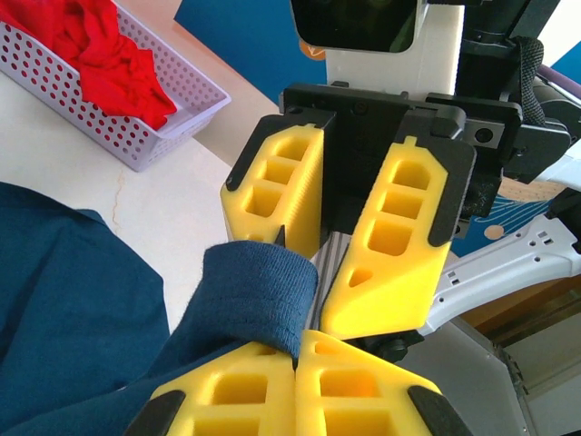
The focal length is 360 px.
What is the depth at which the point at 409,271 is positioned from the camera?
9.2cm

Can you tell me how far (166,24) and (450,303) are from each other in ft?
2.132

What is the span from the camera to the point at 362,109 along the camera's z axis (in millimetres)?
137

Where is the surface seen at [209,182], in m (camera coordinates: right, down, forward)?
(-0.138, -0.060, 0.605)

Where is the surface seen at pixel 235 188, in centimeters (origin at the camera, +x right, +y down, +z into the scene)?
(-1.8, -1.0, 11.8)

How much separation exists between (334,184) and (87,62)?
54.9 cm

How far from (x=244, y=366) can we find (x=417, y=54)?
0.122 m

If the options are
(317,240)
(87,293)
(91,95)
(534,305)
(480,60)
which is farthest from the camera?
(534,305)

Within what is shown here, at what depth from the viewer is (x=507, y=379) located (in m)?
0.805

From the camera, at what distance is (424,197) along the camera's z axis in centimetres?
10.4

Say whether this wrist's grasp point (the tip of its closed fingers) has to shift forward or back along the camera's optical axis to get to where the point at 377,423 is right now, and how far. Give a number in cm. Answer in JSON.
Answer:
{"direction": "back", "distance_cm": 3.4}

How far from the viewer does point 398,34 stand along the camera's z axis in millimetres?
117

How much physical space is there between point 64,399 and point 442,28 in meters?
0.362

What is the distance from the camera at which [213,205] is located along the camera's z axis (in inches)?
22.60

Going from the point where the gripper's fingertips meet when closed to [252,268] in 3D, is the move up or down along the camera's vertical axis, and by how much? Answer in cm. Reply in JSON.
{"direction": "up", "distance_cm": 2.3}

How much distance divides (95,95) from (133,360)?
1.041ft

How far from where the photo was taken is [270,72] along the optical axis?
2.112 feet

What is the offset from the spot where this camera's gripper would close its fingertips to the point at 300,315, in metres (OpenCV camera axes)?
(0.001, -0.012, -0.011)

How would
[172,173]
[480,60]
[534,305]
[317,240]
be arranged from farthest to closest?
[534,305] > [172,173] > [480,60] > [317,240]

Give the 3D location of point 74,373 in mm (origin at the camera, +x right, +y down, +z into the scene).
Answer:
(-188, 136, 307)

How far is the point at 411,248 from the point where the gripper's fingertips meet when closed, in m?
0.041

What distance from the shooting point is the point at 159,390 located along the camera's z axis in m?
0.064

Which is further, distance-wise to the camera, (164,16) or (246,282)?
(164,16)

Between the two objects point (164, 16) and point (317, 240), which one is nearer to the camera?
point (317, 240)

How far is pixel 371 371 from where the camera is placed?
70 millimetres

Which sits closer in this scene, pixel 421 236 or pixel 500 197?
pixel 421 236

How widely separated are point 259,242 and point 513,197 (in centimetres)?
71.4
